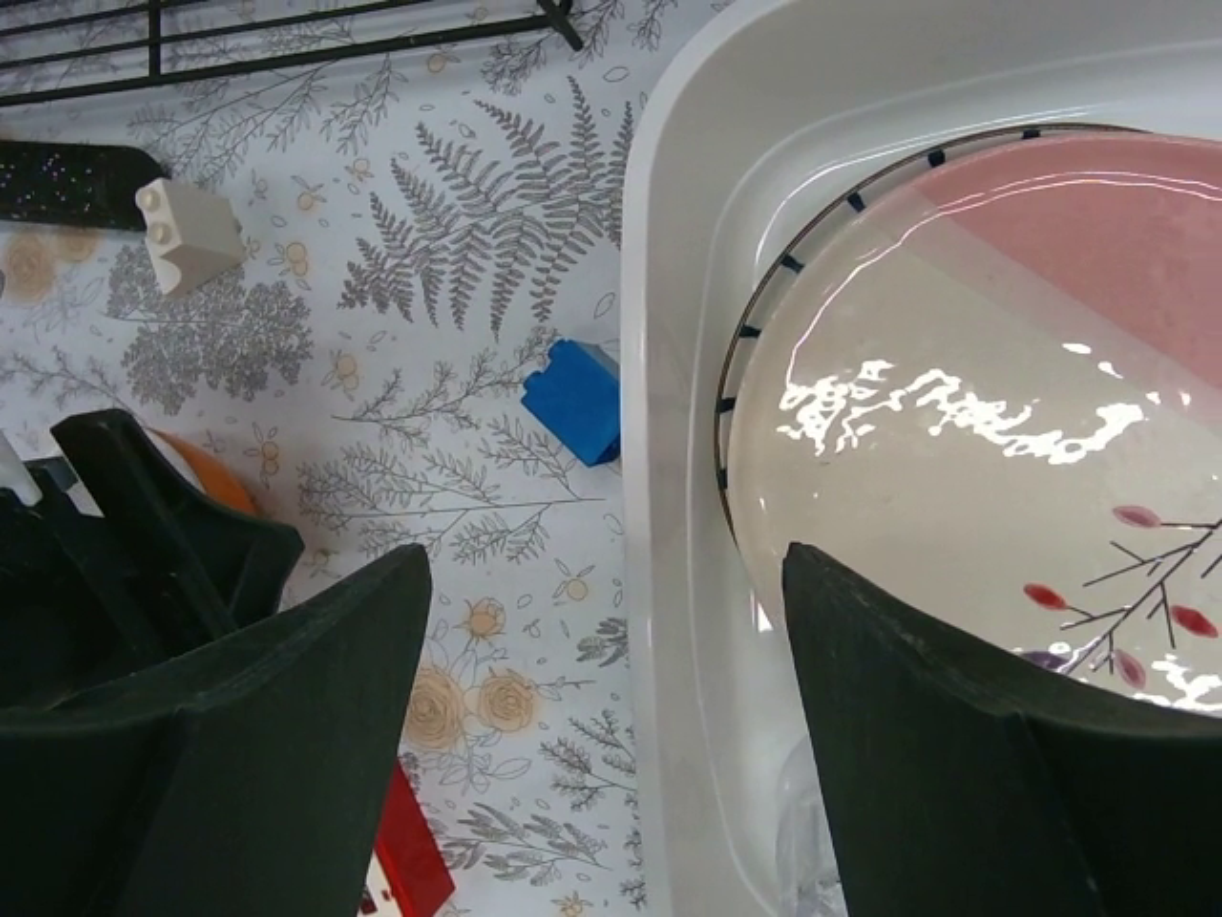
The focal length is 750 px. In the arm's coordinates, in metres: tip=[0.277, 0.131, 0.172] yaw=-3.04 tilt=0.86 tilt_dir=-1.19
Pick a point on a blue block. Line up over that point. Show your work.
Blue block: at (569, 396)
Spot straight below the gripper: (721, 501)
Error right in the image ≈ -0.055 m
Error up in the image ≈ 0.039 m
Image right, in the arm's axes = (cos(yaw), sin(yaw)) = (cos(-3.04), sin(-3.04)) = (-0.995, -0.101)
Image up, in the arm's axes = (-sin(yaw), cos(yaw)) = (0.101, -0.995)
Move = error right × image right + error up × image up = -0.055 × (-0.995, -0.101) + 0.039 × (0.101, -0.995) = (0.059, -0.033) m
New position = tip + move = (0.277, 0.131) + (0.059, -0.033) = (0.336, 0.098) m
Distance to move = √(0.059² + (-0.033)²) = 0.068 m
Already lined up (within 0.02 m)? 0.068 ≥ 0.02, so no
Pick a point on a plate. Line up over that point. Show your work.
Plate: at (978, 411)
Spot straight below the gripper: (721, 501)
Error right in the image ≈ 0.085 m
Error up in the image ≈ 0.033 m
Image right, in the arm's axes = (cos(yaw), sin(yaw)) = (cos(-3.04), sin(-3.04)) = (-0.995, -0.101)
Image up, in the arm's axes = (-sin(yaw), cos(yaw)) = (0.101, -0.995)
Move = error right × image right + error up × image up = 0.085 × (-0.995, -0.101) + 0.033 × (0.101, -0.995) = (-0.081, -0.041) m
New position = tip + move = (0.277, 0.131) + (-0.081, -0.041) = (0.196, 0.090) m
Distance to move = √((-0.081)² + (-0.041)²) = 0.091 m
Already lined up (within 0.02 m)? 0.091 ≥ 0.02, so no
